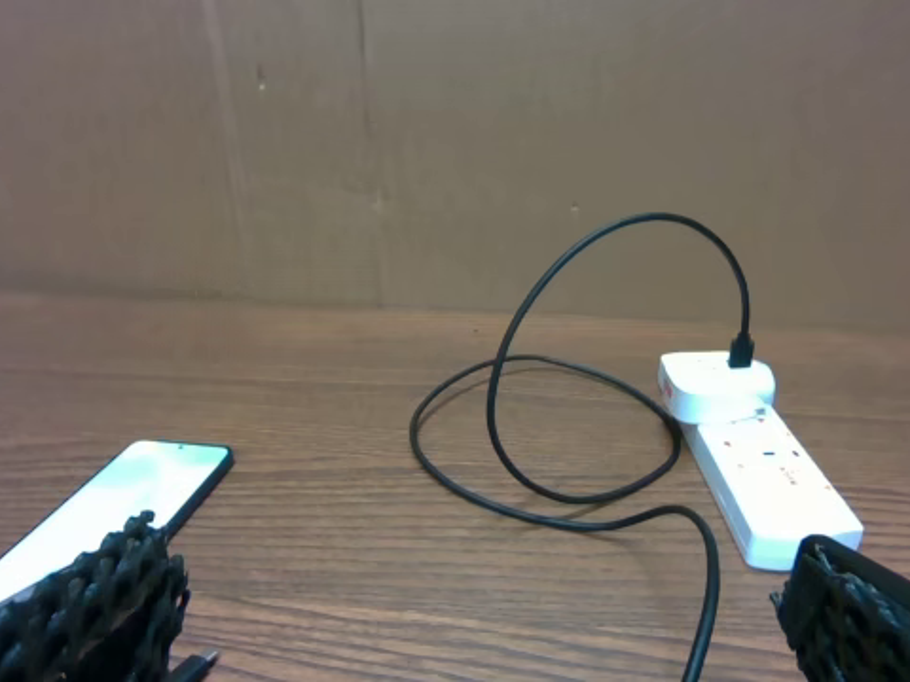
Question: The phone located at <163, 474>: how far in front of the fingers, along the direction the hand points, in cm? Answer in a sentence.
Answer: Counting only the direction the gripper points, the phone located at <163, 474> is ahead of the jaw tips by 24 cm.

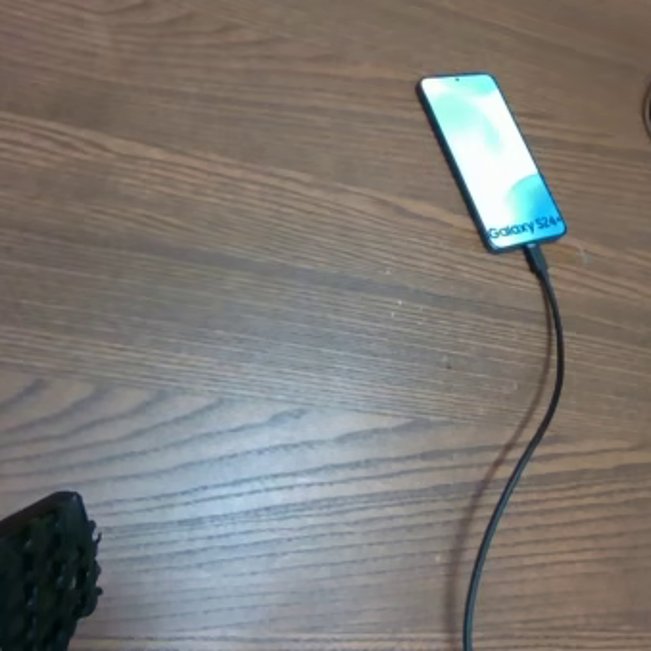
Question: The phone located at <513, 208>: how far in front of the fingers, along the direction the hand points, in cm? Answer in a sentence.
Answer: Counting only the direction the gripper points, the phone located at <513, 208> is ahead of the jaw tips by 39 cm.

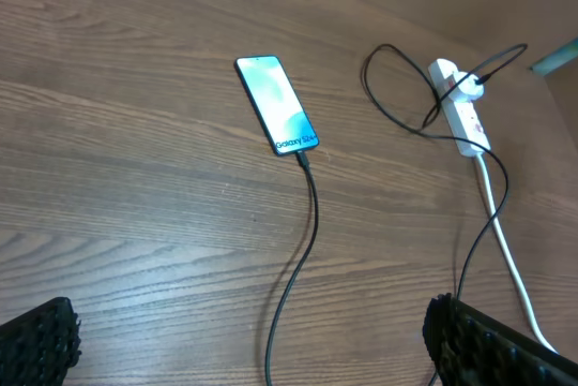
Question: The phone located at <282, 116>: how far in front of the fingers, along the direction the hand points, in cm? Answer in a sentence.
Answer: Counting only the direction the gripper points, the phone located at <282, 116> is ahead of the jaw tips by 41 cm.

